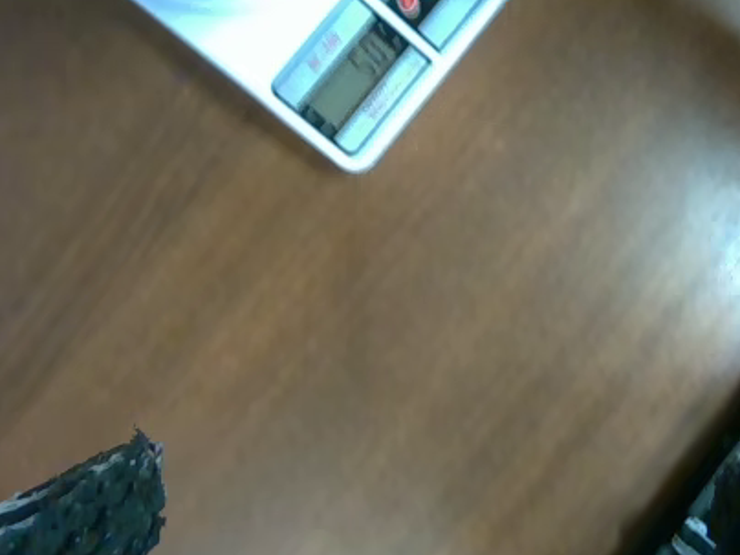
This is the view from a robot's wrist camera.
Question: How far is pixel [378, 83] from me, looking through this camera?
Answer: 31.2 centimeters

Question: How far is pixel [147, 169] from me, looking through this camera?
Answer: 33.1 centimeters

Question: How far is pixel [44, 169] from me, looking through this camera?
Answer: 33.2 centimeters

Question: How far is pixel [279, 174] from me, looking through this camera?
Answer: 33.0 centimeters

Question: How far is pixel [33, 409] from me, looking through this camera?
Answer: 33.4 centimeters

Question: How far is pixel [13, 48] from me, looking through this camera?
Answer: 33.2 centimeters

